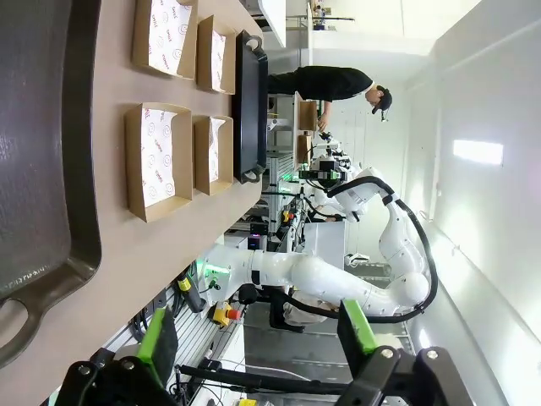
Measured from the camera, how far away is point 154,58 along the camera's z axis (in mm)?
366

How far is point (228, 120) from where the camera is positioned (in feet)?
2.09

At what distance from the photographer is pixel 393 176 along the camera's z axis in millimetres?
4358

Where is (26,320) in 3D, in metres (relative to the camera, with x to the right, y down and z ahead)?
(-0.195, 0.091, 0.177)

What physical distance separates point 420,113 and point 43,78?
4.67m

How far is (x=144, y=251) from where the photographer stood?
0.39 m

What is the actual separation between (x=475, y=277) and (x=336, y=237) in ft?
4.92

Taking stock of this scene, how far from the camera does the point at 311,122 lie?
240.1 cm

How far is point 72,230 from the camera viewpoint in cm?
25.5

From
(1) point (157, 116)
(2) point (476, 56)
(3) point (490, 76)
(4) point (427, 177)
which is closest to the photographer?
(1) point (157, 116)

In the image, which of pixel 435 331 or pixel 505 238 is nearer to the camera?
pixel 505 238

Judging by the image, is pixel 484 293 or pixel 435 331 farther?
pixel 435 331

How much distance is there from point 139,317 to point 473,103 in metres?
3.41

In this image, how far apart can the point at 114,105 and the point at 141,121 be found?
0.125 feet

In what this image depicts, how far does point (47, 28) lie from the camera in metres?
0.18

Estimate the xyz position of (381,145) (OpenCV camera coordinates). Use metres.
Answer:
(1.675, -0.930, 4.302)

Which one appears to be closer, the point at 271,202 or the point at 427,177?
the point at 271,202

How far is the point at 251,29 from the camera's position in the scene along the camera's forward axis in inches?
31.42

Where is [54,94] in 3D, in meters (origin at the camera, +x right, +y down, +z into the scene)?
(-0.194, -0.102, 0.214)

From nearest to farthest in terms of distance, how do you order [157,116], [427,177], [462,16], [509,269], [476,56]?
[157,116] < [509,269] < [476,56] < [462,16] < [427,177]

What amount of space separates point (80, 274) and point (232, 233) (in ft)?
7.42

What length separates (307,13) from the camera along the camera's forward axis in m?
3.41

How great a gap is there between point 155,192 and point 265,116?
61.5 cm
